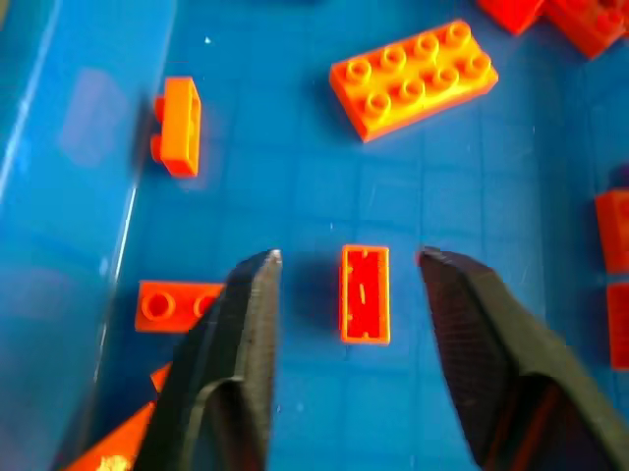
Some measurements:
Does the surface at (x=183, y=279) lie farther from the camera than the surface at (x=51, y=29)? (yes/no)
yes

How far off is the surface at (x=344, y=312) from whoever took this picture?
About 11.7 cm from the camera.

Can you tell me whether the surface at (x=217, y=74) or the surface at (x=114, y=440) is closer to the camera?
the surface at (x=114, y=440)

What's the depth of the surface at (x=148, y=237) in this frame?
The depth is 13.5 cm.

